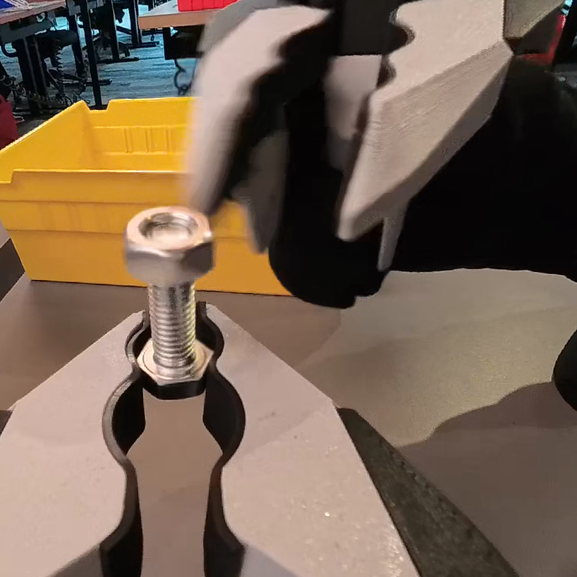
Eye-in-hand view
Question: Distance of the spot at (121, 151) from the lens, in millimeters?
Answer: Roughly 542 mm from the viewpoint.

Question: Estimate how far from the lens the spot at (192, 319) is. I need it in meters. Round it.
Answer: That's 0.10 m.

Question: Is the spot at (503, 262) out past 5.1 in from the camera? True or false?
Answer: true

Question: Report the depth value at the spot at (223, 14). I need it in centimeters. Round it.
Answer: The camera is 17 cm from the spot at (223, 14).

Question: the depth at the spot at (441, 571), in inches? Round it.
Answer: I'd say 3 in.

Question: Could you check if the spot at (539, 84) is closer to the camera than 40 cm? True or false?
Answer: true

